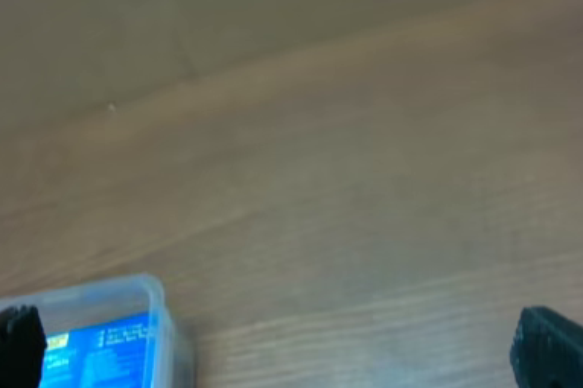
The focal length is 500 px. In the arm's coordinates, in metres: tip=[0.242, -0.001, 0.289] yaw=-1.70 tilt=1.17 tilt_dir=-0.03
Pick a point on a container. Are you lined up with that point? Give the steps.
Container: at (117, 340)
Going straight down, the gripper lands: below the picture
Offset right in the picture ≈ -0.177 m
Offset up in the picture ≈ 0.104 m
Picture right, in the arm's axes = (cos(yaw), sin(yaw)) = (cos(-1.70), sin(-1.70)) = (-0.129, -0.992)
Picture up, in the arm's axes = (-sin(yaw), cos(yaw)) = (0.992, -0.129)
Move = offset right · picture right + offset up · picture up = -0.177 · (-0.129, -0.992) + 0.104 · (0.992, -0.129) = (0.126, 0.162) m
Goal = tip + move = (0.242, -0.001) + (0.126, 0.162) = (0.368, 0.161) m
Length of the move = √(0.126² + 0.162²) = 0.205 m
Lined up (within 0.02 m)? 0.205 ≥ 0.02, so no
